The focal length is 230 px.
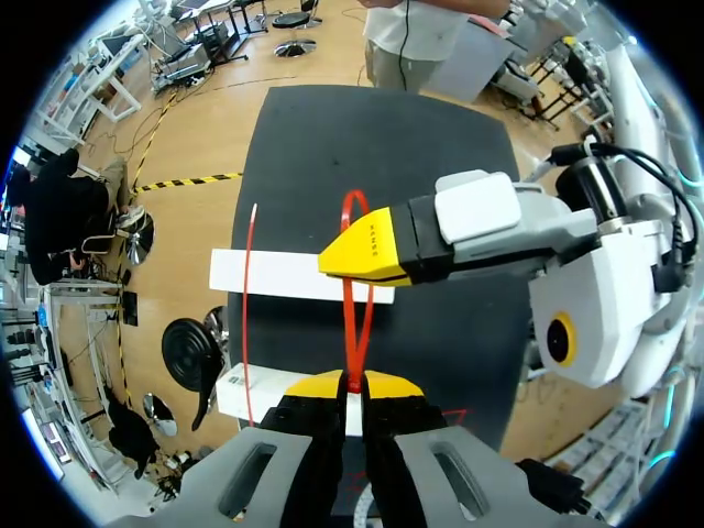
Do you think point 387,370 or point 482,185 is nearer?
point 482,185

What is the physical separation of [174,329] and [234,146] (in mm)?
1143

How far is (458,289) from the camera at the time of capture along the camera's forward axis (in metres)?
0.453

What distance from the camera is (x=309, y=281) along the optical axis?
318 mm

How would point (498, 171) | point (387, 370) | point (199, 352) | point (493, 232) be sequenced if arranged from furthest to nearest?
point (199, 352) > point (498, 171) > point (387, 370) > point (493, 232)

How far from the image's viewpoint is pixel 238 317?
41.0 centimetres

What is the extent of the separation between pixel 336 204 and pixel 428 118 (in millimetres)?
339

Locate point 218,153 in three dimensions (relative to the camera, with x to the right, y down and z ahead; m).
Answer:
(-0.905, -0.774, 1.178)

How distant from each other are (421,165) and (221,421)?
168.3cm

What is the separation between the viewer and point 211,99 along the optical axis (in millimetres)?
1191

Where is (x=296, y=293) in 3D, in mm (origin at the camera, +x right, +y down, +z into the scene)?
(-84, 29, 315)

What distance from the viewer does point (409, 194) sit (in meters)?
0.455

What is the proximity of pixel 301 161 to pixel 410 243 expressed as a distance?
17.11 inches

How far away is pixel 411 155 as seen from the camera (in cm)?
46.2

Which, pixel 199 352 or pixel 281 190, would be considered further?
pixel 199 352

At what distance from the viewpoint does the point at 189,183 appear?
1151 millimetres

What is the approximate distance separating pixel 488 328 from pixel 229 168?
1.512 m

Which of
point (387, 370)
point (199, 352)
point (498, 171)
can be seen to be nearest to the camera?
point (387, 370)

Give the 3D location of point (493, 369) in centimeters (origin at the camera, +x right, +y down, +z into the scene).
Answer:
(32.3, 23.0, 45.1)

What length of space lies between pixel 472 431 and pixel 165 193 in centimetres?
199.6

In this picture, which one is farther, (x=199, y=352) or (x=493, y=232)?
(x=199, y=352)

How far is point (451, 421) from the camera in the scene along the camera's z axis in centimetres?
43.5

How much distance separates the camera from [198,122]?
46.17 inches
